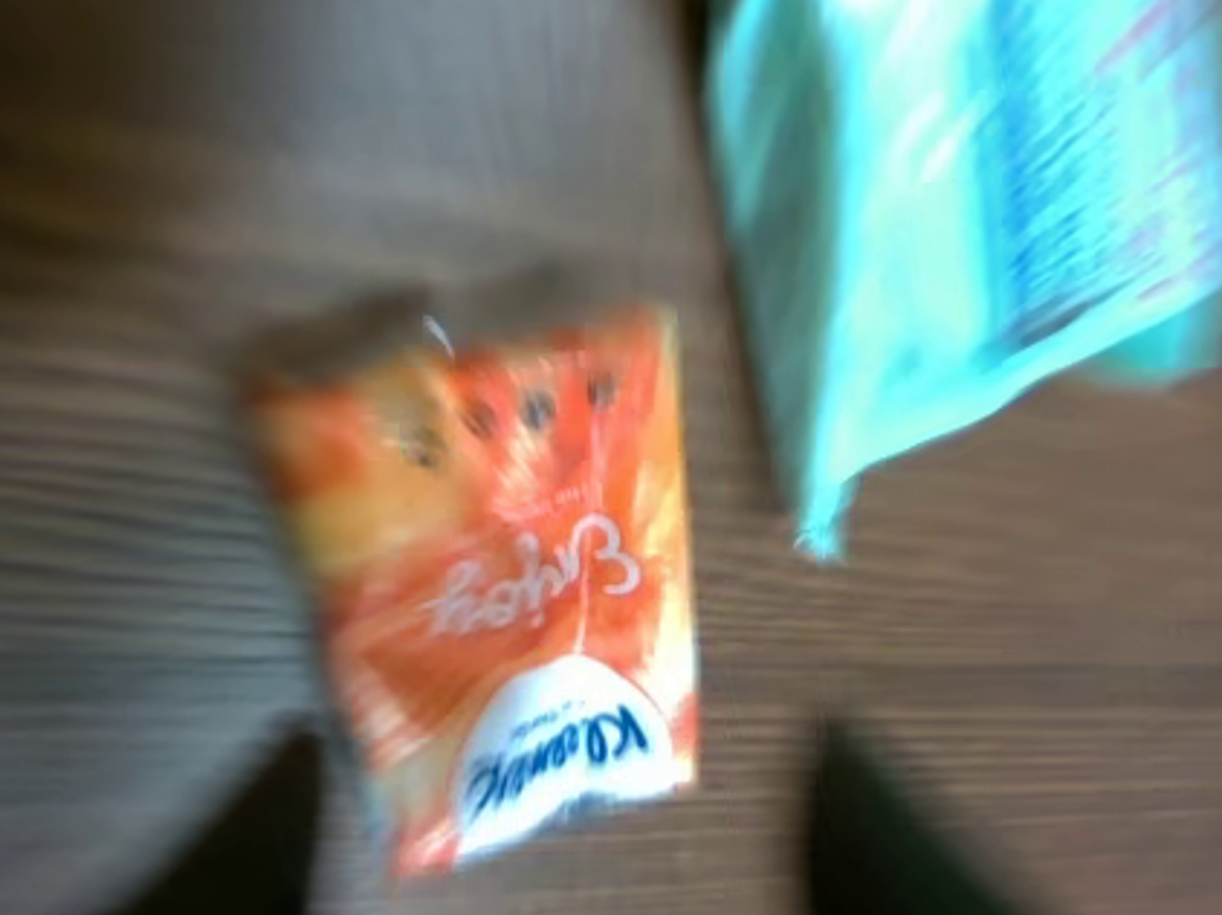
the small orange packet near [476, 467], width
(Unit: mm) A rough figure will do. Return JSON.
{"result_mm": 45}
